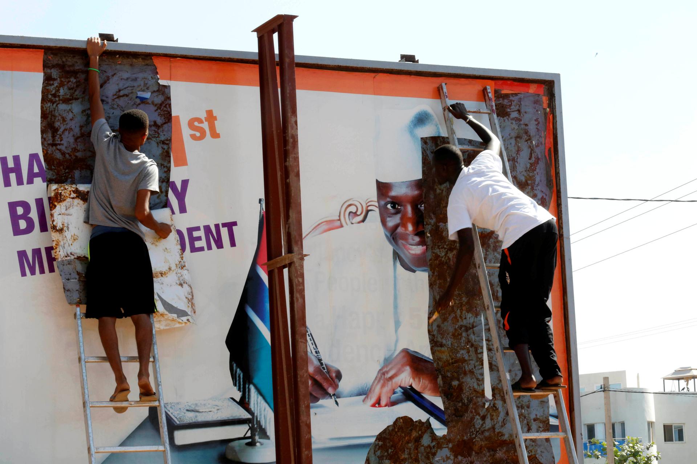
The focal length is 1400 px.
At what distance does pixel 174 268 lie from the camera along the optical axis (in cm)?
968

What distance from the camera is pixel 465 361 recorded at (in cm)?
1089

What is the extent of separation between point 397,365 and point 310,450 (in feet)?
5.86

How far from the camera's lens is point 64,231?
9.18m

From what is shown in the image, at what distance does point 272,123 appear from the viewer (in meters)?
9.78

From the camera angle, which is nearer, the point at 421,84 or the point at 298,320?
the point at 298,320

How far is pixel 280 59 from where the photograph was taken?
9656mm

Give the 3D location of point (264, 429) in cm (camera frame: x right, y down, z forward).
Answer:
(-59, 138, 978)

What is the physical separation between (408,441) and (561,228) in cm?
245

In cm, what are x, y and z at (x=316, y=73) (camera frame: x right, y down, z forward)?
(-25, -122, 1077)

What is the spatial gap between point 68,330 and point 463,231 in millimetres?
2795

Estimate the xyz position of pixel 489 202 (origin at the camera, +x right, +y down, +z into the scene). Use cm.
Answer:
(98, -20, 972)

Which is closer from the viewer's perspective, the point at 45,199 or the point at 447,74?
the point at 45,199

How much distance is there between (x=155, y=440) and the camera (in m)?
9.35

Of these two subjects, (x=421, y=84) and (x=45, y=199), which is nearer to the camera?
(x=45, y=199)

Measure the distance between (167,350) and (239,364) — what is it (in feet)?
1.79

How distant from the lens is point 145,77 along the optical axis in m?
9.98

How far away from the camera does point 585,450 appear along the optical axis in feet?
218

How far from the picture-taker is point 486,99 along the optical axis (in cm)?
1170

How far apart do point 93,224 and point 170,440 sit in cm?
154

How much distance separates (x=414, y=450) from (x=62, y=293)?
290cm
